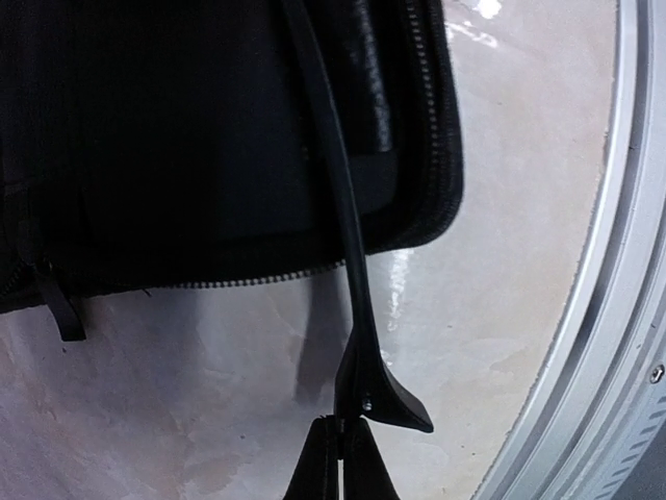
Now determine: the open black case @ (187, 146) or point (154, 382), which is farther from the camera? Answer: Point (154, 382).
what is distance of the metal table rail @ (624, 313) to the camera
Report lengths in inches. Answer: The metal table rail @ (624, 313) sits about 4.3 inches away.
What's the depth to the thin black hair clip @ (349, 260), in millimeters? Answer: That's 81 millimeters.
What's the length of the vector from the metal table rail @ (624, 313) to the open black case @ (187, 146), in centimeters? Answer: 15.7 centimeters
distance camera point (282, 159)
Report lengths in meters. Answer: I'd estimate 0.078 meters.
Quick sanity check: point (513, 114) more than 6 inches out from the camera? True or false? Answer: false
